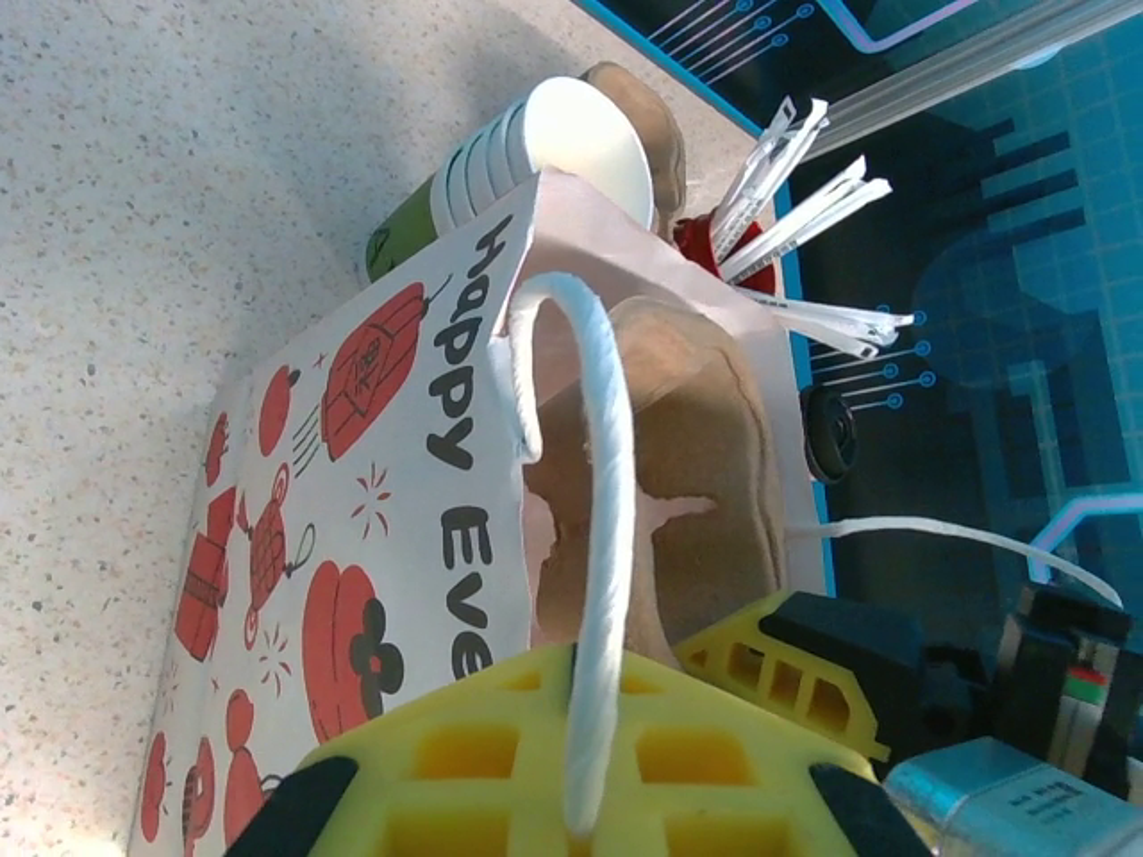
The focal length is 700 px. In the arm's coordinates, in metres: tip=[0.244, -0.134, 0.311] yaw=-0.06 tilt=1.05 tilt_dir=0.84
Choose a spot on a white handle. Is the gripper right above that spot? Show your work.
White handle: pixel (593, 709)
Going straight down, the gripper lands at: (61, 634)
Error right in the image ~ -0.020 m, after correcting for the viewing angle (in raw pixels, the point is right of the landing spot)
Error up in the image ~ 0.000 m
Image right, in the arm's axes = (cos(yaw), sin(yaw)) = (cos(-0.06), sin(-0.06)) = (0.998, -0.060)
Image up, in the arm's axes = (-sin(yaw), cos(yaw)) = (0.060, 0.998)
Move = error right * image right + error up * image up = -0.020 * (0.998, -0.060) + 0.000 * (0.060, 0.998) = (-0.020, 0.001) m
Goal = tip + move = (0.244, -0.134) + (-0.020, 0.001) = (0.224, -0.133) m
Distance to move = sqrt((-0.020)**2 + 0.001**2) = 0.02002 m
Lined up (within 0.02 m)? 0.02002 >= 0.02, so no
